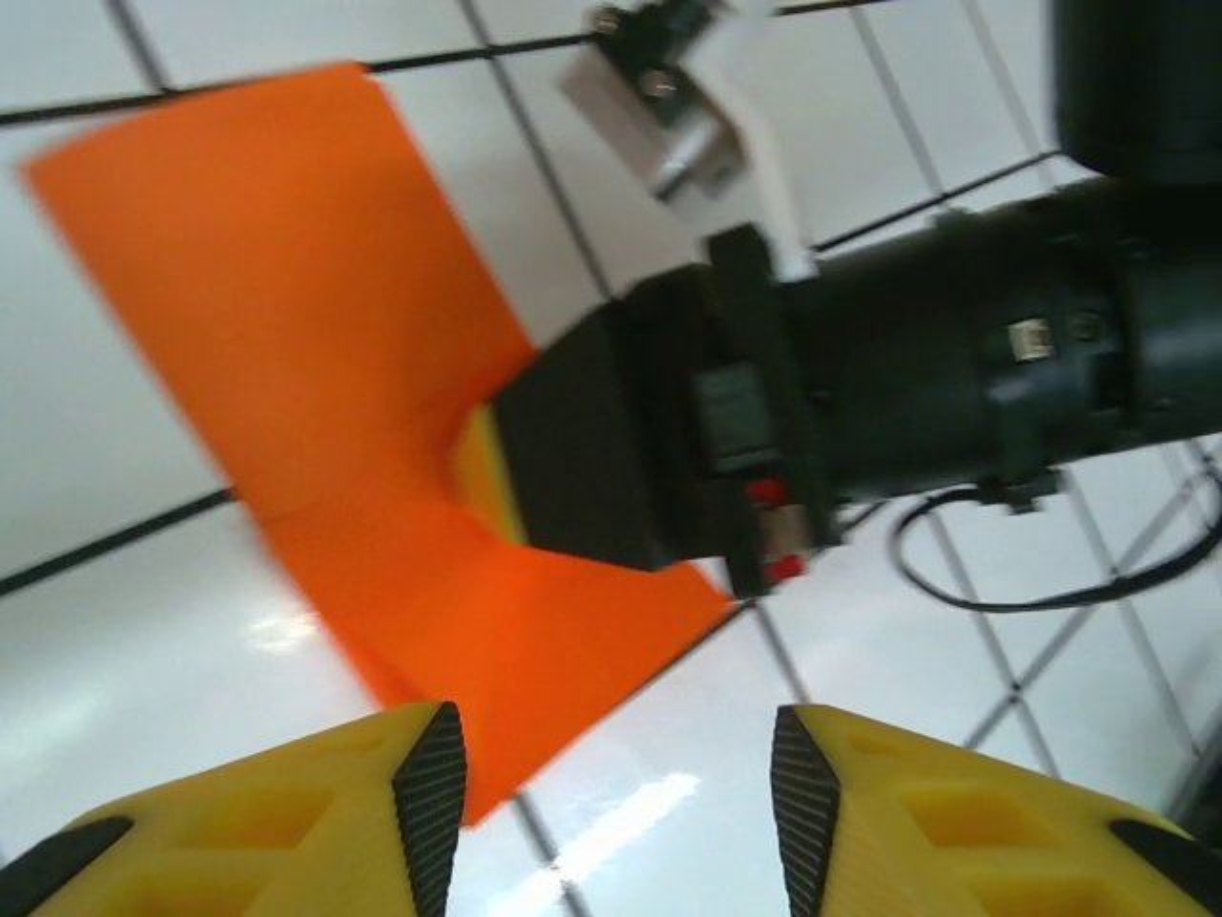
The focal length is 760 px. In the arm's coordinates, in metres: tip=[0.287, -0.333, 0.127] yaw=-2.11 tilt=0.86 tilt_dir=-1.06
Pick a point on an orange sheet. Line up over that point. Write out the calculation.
Orange sheet: at (273, 239)
Where the gripper would land: (384, 697)
Offset right in the picture ≈ -0.039 m
Offset up in the picture ≈ 0.116 m
Picture right, in the arm's axes = (cos(yaw), sin(yaw)) = (cos(-2.11), sin(-2.11)) = (-0.513, -0.858)
Picture up, in the arm's axes = (-sin(yaw), cos(yaw)) = (0.858, -0.513)
Move = offset right × picture right + offset up × picture up = -0.039 × (-0.513, -0.858) + 0.116 × (0.858, -0.513) = (0.120, -0.026) m
New position = tip + move = (0.287, -0.333) + (0.120, -0.026) = (0.407, -0.359) m
Distance to move = √(0.120² + (-0.026)²) = 0.123 m
Lined up before the move (within 0.02 m)? 0.123 ≥ 0.02, so no
